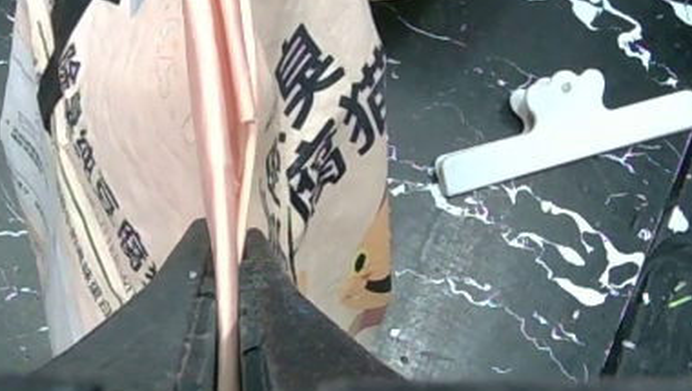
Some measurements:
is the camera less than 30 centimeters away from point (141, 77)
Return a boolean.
True
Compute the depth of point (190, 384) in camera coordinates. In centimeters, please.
About 8 centimeters.
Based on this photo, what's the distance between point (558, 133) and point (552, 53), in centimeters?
5 centimeters or so.
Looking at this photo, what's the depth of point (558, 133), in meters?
Close to 0.42 meters.
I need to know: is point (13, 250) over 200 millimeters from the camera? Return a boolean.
True
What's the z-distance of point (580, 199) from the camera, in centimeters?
It's roughly 43 centimeters from the lens.
